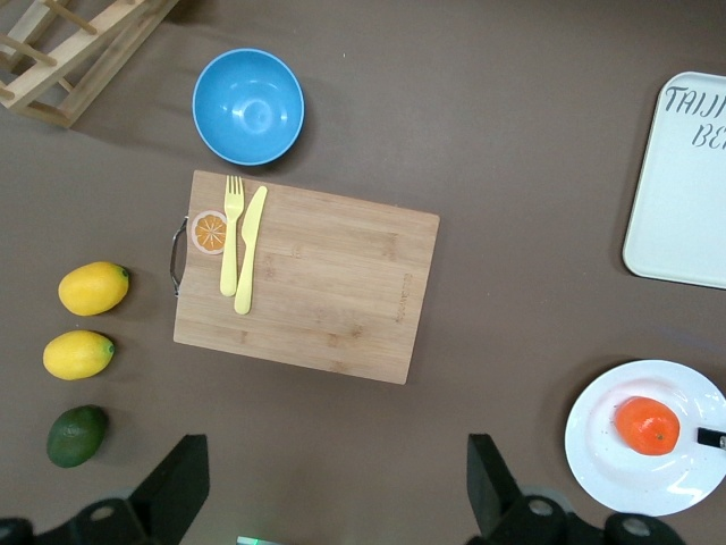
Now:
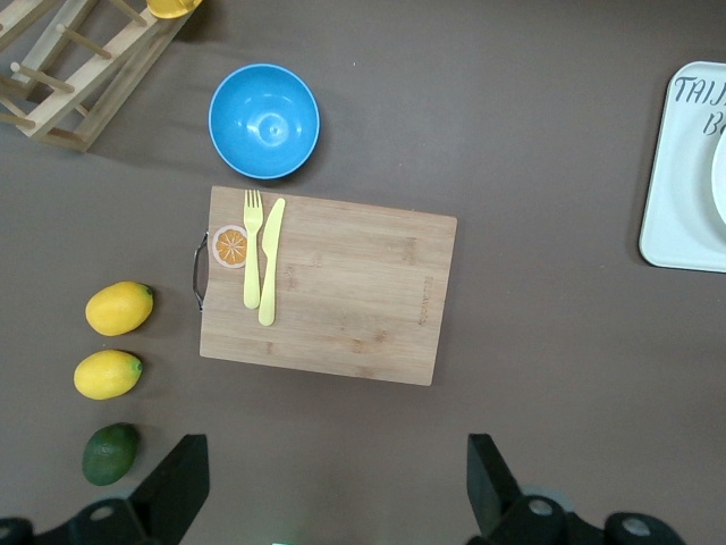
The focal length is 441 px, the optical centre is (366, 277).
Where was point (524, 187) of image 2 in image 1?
[509, 189]
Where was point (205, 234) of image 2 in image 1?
[185, 218]
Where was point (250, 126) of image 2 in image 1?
[235, 111]
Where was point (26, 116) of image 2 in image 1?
[6, 87]
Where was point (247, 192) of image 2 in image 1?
[229, 178]
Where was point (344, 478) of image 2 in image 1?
[313, 474]
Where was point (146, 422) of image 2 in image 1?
[116, 406]
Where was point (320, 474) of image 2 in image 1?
[289, 468]
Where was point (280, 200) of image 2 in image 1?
[262, 188]
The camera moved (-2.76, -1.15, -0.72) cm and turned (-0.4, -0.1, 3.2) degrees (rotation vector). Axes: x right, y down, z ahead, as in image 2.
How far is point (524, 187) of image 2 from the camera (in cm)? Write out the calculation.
Same point in image 1: (509, 189)
Lens distortion: small
Corrected for the turn = (509, 189) rotated by (0.4, 0.1, -3.2) degrees = (505, 178)
Parallax in x = 505 - 524 = -19 px
Pixels from centre = 505 - 366 = 139 px
Depth = (focal length * move right - pixels from centre * move ahead) / parallax = (441 * (-2.76) - 139 * (-0.72)) / (-19) = (-1217.16 - (-100.08)) / (-19) = -1117.08 / (-19) = 58.8 cm
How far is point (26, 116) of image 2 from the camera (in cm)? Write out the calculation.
Same point in image 1: (6, 87)
Lens distortion: small
Corrected for the turn = (6, 87) rotated by (0.4, 0.1, -3.2) degrees = (-4, 104)
Parallax in x = -4 - 26 = -30 px
Pixels from centre = -4 - 366 = -370 px
Depth = (focal length * move right - pixels from centre * move ahead) / parallax = (441 * (-2.76) - (-370) * (-0.72)) / (-30) = (-1217.16 - 266.4) / (-30) = -1483.56 / (-30) = 49.5 cm
